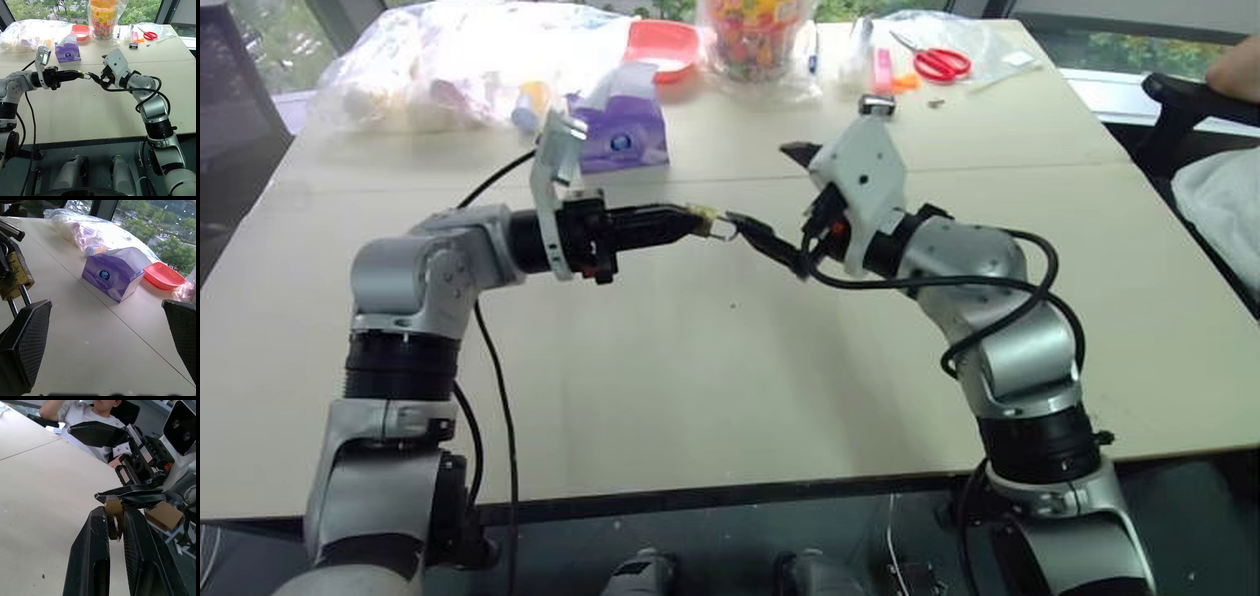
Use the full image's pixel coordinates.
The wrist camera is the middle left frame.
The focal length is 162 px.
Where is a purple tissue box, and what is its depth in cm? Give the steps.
Location: (113, 275)
Endpoints: (100, 289), (129, 247)
Span in pixels = sqrt((129 - 100)^2 + (289 - 247)^2) = 51 px
Physical span ≈ 10.6 cm
Depth = focal length * physical span / span in pixels = 162 * 10.6 / 51 = 33.7 cm
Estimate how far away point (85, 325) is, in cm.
28.3
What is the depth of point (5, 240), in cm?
13.8
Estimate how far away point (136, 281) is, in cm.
34.3
